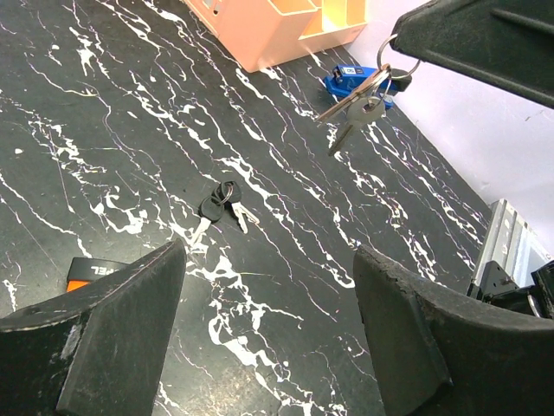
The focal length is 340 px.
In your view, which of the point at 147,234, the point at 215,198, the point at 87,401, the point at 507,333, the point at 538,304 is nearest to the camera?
the point at 507,333

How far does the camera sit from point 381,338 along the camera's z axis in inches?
4.29

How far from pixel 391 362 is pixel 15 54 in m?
0.375

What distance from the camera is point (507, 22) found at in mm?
130

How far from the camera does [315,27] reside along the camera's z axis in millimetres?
530

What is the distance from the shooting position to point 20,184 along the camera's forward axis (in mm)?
249

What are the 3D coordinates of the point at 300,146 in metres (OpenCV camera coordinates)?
(0.038, -0.080, 0.429)

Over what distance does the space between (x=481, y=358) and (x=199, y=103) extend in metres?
0.371

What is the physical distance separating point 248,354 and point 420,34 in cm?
24.5

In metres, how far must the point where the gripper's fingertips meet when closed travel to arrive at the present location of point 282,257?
0.188

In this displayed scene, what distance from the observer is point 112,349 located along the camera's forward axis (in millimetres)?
86

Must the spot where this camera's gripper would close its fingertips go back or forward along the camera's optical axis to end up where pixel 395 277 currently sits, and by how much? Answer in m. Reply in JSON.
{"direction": "back", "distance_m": 0.047}

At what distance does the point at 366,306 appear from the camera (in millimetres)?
127

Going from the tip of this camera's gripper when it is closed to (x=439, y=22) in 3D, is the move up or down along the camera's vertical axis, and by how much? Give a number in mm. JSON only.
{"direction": "up", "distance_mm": 94}

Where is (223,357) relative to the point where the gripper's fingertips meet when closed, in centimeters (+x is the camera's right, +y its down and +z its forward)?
(-3.5, 9.5, 11.3)

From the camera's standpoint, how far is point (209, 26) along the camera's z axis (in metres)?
0.449

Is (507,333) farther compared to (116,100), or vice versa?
(116,100)

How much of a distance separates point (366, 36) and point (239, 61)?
32.7 cm

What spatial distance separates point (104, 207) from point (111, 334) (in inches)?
8.34

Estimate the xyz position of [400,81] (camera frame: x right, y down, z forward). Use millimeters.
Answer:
(211, -209, 550)

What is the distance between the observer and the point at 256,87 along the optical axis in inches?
17.42

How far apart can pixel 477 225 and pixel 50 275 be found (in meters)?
0.594

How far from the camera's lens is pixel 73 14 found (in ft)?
1.147

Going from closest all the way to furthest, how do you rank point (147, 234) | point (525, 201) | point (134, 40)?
point (147, 234) → point (134, 40) → point (525, 201)

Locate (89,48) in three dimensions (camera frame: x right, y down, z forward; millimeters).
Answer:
(-183, -163, 340)

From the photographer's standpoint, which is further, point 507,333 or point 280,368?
point 280,368
